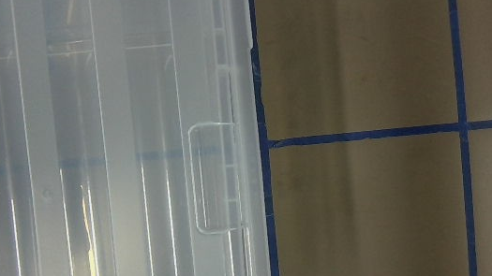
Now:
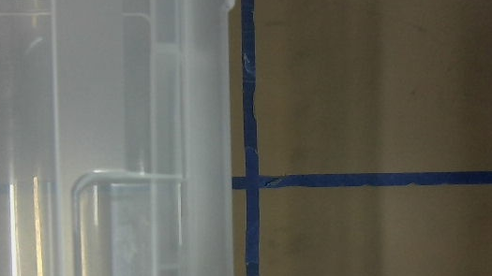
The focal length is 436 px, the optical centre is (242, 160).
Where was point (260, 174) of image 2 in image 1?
[269, 139]
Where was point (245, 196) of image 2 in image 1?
[259, 154]
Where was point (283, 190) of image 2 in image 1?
[284, 148]
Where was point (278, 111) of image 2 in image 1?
[277, 98]
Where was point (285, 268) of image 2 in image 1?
[289, 199]
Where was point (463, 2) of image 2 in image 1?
[390, 19]
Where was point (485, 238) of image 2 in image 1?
[418, 170]
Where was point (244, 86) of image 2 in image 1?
[254, 84]
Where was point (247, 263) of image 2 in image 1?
[264, 197]
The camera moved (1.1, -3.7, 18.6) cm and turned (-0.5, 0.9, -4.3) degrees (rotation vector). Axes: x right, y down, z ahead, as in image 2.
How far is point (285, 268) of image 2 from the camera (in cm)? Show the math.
In image 1: (289, 199)
Lens distortion: small
With the camera's turn undone = (289, 199) rotated by (0.5, -0.9, 4.3) degrees = (279, 198)
Parallax in y = 198 − 268 = -70 px
Pixels from centre = 198 − 160 = 38 px
Depth = (focal length × move down − pixels from centre × move ahead) ÷ parallax = (436 × (-3.7) − 38 × 18.6) ÷ (-70) = (-1613.2 − 706.8) ÷ (-70) = -2320 ÷ (-70) = 33.1 cm
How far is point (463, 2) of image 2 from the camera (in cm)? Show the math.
In image 1: (390, 19)
Lens distortion: small
With the camera's turn undone = (390, 19) rotated by (0.5, -0.9, 4.3) degrees = (393, 27)
Parallax in x = 393 − 463 = -70 px
Pixels from centre = 393 − 242 = 151 px
Depth = (focal length × move right − pixels from centre × move ahead) ÷ parallax = (436 × 1.1 − 151 × 18.6) ÷ (-70) = (479.6 − 2808.6) ÷ (-70) = -2329 ÷ (-70) = 33.3 cm
